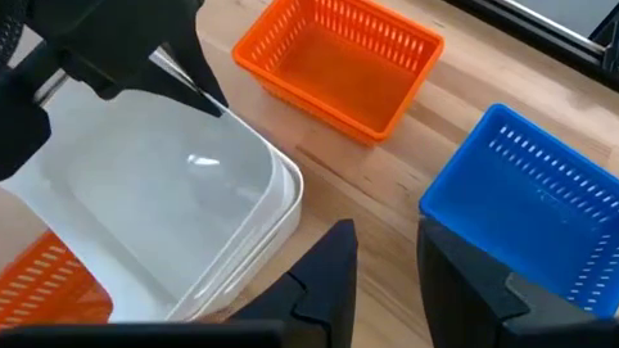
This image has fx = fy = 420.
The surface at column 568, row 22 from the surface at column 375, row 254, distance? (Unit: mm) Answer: 316 millimeters.
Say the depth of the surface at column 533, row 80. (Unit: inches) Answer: 15.8 inches.
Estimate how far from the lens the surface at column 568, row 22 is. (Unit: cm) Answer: 40.6 centimeters.
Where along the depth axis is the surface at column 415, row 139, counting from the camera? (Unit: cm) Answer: 39.1 centimeters.
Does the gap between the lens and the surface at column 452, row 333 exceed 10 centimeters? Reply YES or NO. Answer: NO.
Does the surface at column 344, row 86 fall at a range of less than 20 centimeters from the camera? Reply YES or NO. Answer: NO.
